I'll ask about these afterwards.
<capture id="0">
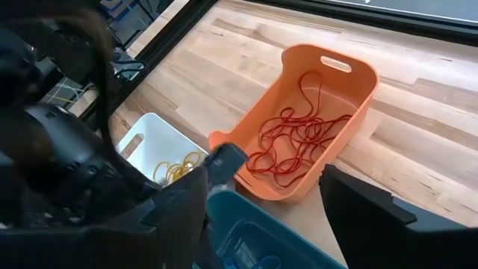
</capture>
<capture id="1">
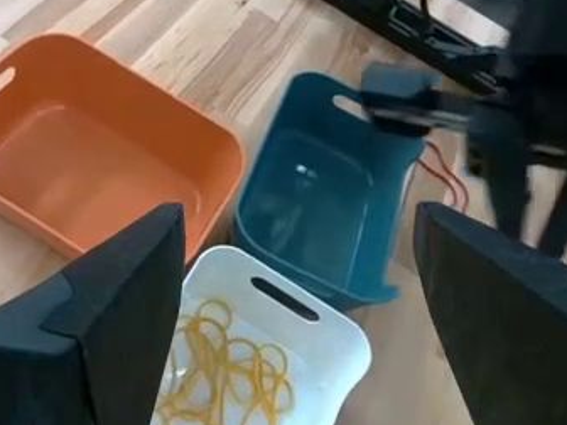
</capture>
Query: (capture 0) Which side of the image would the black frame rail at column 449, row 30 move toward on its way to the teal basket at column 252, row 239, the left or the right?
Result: left
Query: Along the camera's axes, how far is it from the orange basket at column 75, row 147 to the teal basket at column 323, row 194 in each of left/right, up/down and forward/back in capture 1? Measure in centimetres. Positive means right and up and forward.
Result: [+22.7, -4.9, +6.4]
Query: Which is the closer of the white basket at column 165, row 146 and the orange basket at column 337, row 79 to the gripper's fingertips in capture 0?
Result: orange basket
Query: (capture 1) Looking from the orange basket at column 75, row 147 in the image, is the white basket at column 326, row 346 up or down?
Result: down
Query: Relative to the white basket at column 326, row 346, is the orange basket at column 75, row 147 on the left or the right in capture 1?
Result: left
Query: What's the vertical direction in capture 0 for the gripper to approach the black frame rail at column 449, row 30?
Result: up
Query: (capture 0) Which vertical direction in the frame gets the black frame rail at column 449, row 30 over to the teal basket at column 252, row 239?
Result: down
